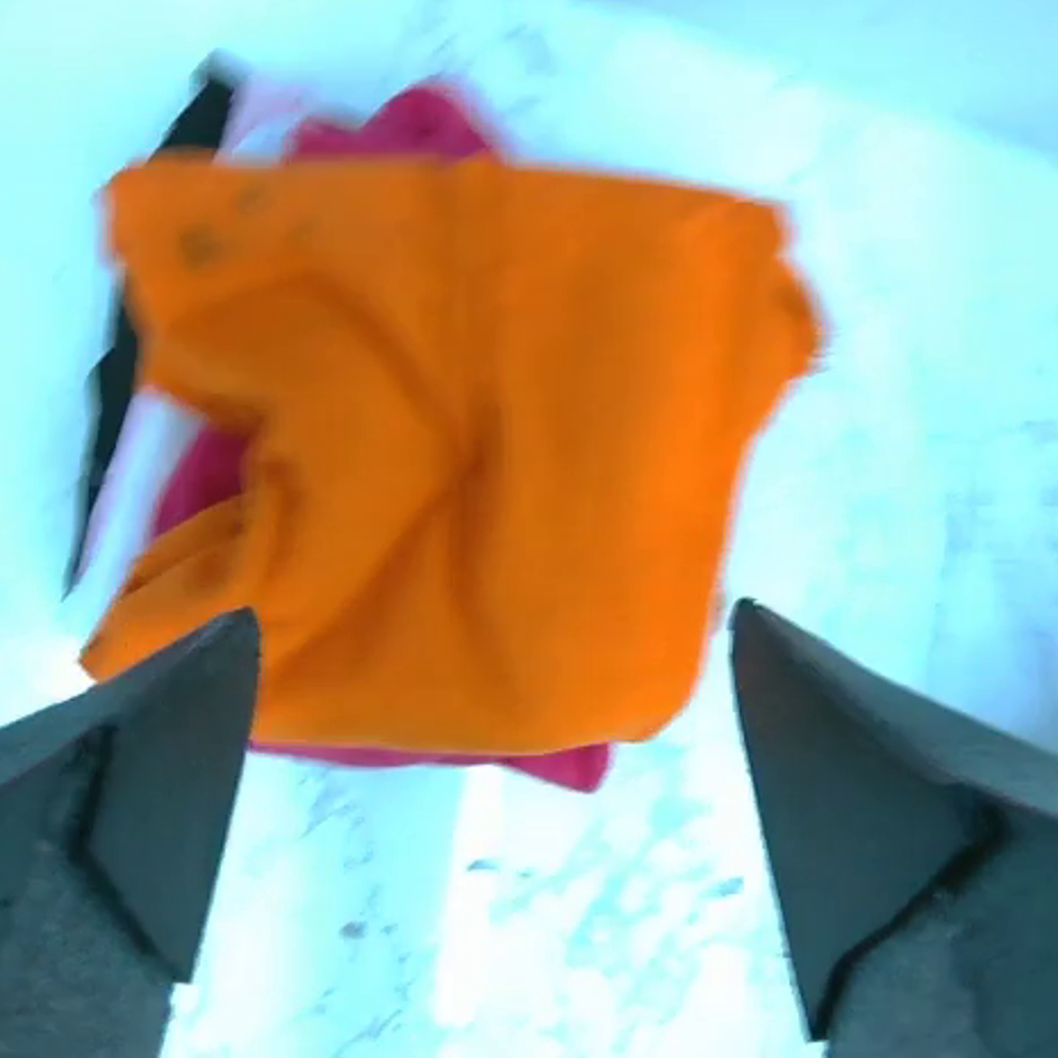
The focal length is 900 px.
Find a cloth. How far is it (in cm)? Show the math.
Position in the image: (501, 376)
Edges: (436, 751), (468, 160)
Size in the image = sqrt((468 - 436)^2 + (751 - 160)^2) = 592 px
Actual size ≈ 18.7 cm
Depth = focal length * actual size / size in the image = 900 * 18.7 / 592 = 28.4 cm
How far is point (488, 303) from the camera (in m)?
0.28
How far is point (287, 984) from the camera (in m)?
0.38
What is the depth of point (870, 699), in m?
0.10
